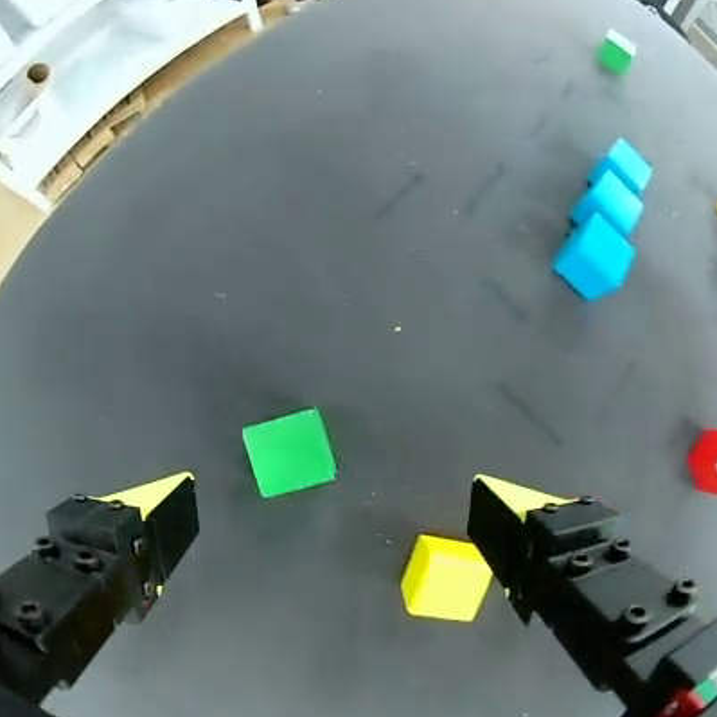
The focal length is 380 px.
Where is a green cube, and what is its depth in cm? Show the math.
Position in the image: (288, 450)
Edge pixels: (249, 466), (329, 442)
Size in pixels = sqrt((329 - 249)^2 + (466 - 442)^2) = 84 px
True size: about 3.3 cm
Depth = focal length * true size / size in pixels = 380 * 3.3 / 84 = 14.9 cm
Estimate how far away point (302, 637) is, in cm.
15.1
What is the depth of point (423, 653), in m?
0.146
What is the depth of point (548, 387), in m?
0.169
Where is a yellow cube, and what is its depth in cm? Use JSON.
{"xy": [448, 575], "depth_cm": 13.1}
